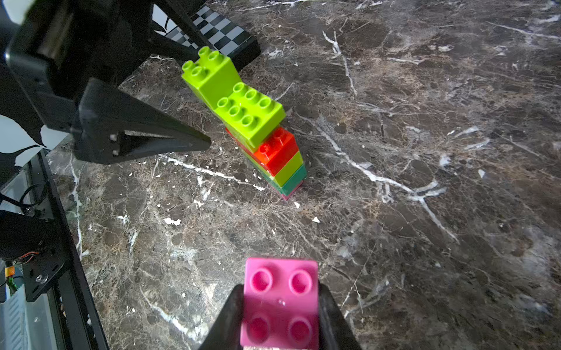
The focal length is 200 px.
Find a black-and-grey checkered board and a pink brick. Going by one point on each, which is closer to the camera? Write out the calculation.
Black-and-grey checkered board: at (226, 35), depth: about 40.3 cm
Pink brick: at (279, 323), depth: about 7.7 cm
Comparison: 7.7 < 40.3
Closer: pink brick
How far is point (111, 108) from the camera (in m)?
0.109
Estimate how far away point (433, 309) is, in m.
0.160
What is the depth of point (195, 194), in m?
0.289
